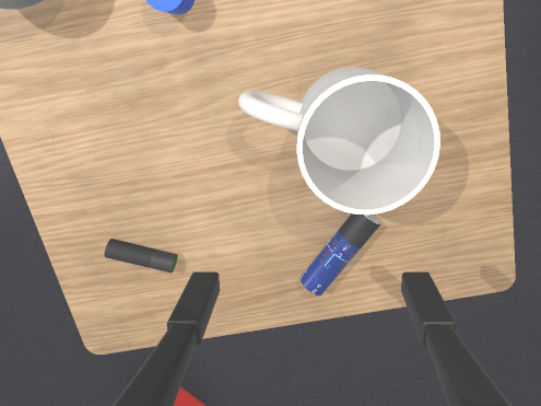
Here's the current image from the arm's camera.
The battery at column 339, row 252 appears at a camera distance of 30.4 centimetres.
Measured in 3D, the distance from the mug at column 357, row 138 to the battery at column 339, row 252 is 8.1 centimetres.
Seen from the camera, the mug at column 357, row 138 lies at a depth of 29.1 centimetres.
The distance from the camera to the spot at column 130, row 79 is 29.2 centimetres.
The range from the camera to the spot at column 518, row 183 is 29.9 centimetres.
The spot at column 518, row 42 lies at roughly 26.6 centimetres from the camera.
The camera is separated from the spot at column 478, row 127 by 28.7 centimetres.
